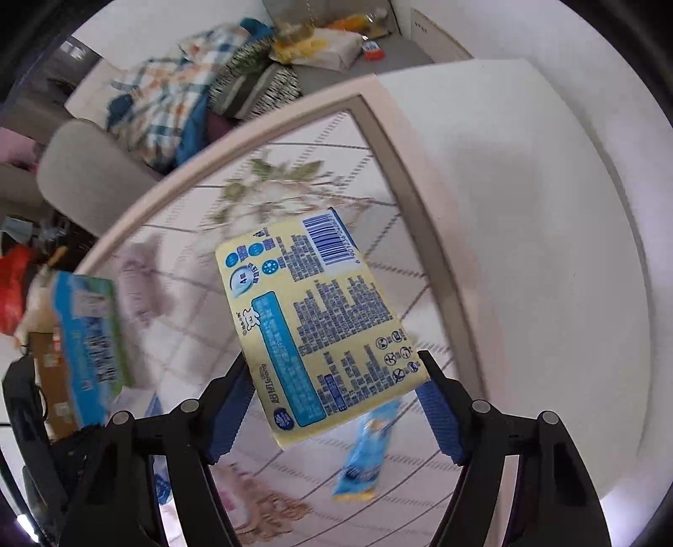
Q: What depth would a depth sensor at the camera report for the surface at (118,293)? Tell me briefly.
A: Maybe 30.4 cm.
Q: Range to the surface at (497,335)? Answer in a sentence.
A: It's about 19.8 cm away.
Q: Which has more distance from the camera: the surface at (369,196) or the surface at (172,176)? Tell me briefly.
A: Probably the surface at (172,176).
